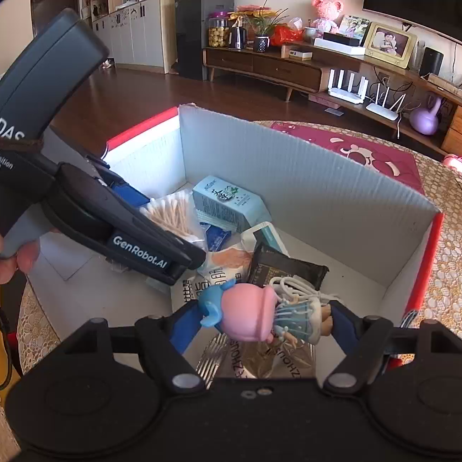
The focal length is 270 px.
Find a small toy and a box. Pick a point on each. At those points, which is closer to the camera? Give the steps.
Small toy: pixel (246, 311), depth ≈ 12.3 cm
Box: pixel (293, 53), depth ≈ 145.0 cm
Comparison: 12.3 < 145.0
Closer to the camera: small toy
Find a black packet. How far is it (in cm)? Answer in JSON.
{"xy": [270, 263], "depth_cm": 21.5}
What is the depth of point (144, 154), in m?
0.248
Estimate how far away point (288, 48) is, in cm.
144.4
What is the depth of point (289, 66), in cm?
149.9
